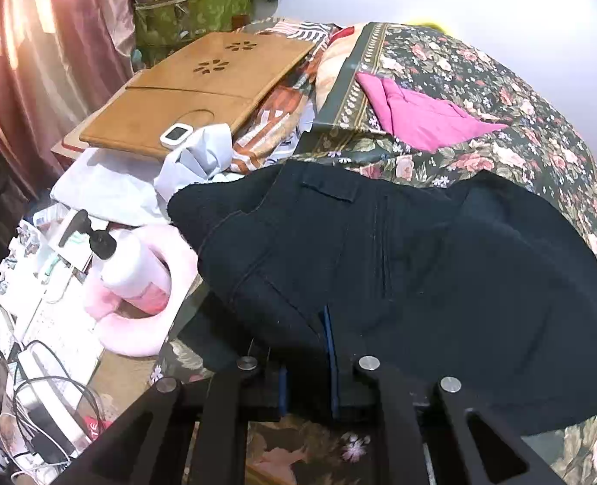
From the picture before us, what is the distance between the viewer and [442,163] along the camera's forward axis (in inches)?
12.25

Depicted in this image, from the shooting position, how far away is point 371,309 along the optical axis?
150 mm

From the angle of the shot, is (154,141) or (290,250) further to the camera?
(154,141)

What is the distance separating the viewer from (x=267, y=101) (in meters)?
0.449

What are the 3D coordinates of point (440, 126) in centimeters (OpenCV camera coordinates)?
(23.9, -19.8, 37.4)

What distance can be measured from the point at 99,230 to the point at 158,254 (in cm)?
11.8

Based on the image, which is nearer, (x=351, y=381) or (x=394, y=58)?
(x=351, y=381)

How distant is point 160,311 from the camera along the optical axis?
30.4 centimetres

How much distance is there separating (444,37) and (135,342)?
0.970 metres

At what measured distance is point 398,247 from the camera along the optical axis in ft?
0.589

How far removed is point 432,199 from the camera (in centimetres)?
20.4

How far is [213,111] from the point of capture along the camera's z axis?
37.9 cm

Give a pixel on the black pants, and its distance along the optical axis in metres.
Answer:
(436, 269), 0.164 metres

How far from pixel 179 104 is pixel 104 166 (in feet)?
0.667

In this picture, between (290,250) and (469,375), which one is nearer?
(469,375)

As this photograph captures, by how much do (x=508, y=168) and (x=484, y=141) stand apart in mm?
83

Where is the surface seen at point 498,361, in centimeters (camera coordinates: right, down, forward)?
(11.7, 7.0, 11.2)

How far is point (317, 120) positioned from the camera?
1.081 feet
